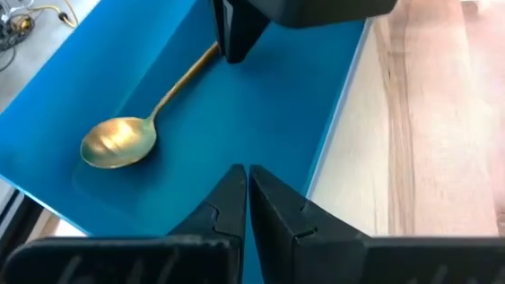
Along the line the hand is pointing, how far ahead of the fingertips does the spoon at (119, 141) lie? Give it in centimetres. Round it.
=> Moving straight along its axis, the tool tip reaches the level of the spoon at (119, 141) after 9 centimetres.
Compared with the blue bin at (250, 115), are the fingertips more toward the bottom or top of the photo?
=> The fingertips are closer to the bottom edge than the blue bin at (250, 115).
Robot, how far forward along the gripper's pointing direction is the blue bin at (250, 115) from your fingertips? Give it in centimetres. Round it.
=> The gripper's remaining advance to be level with the blue bin at (250, 115) is 10 centimetres.
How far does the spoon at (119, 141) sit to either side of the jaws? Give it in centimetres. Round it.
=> Compared with the fingertips, the spoon at (119, 141) sits off to the side by 8 centimetres to the left.
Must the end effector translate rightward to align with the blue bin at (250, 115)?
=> Yes
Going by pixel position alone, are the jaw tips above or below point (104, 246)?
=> In the picture, the jaw tips are above point (104, 246).
